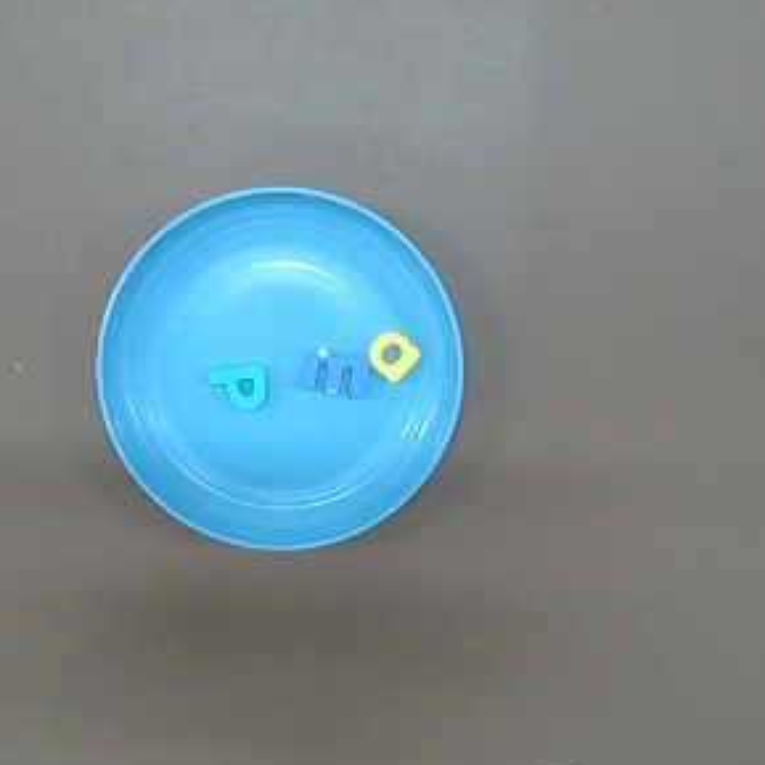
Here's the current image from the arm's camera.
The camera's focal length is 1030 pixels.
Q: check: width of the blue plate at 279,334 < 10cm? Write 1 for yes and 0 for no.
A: 0
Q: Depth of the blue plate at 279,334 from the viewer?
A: The blue plate at 279,334 sits about 568mm away.
